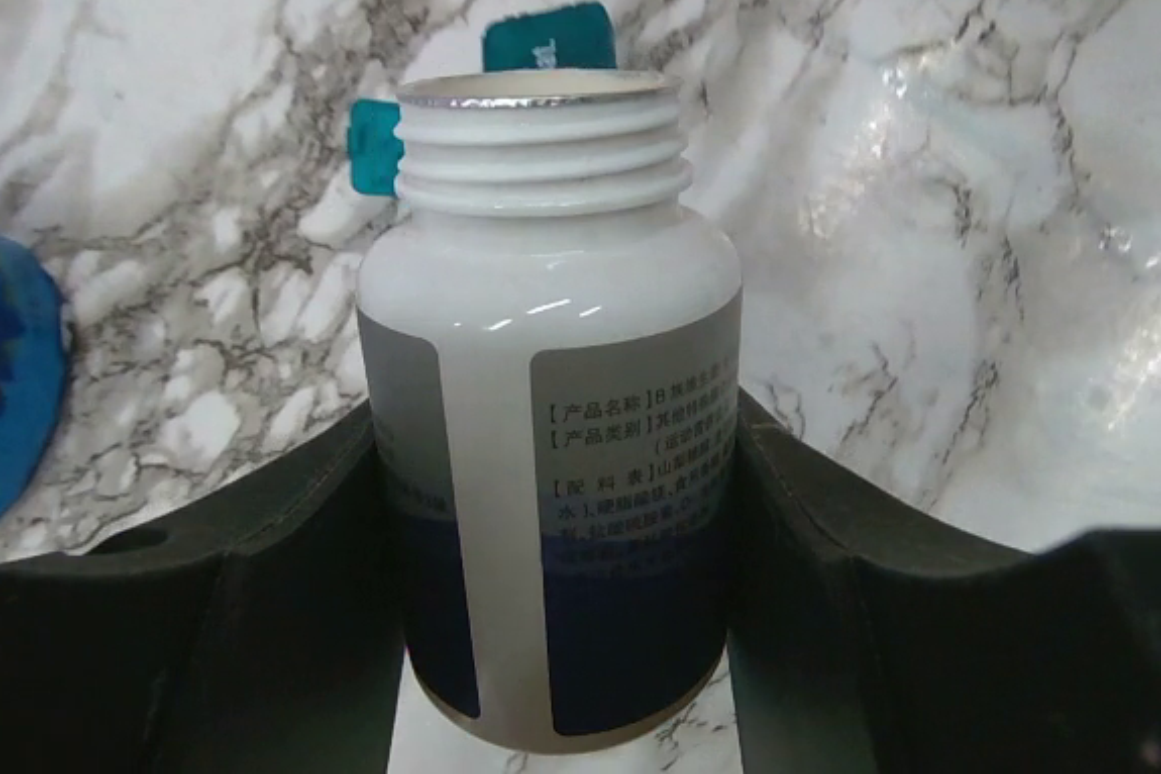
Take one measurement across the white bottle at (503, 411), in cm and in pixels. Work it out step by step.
Real size ~ 4.5 cm
Edges: (374, 411), (733, 411)
Size in the image = 733 - 374 = 359 px
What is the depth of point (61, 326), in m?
0.28
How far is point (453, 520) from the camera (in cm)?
9.3
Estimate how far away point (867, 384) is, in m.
0.23
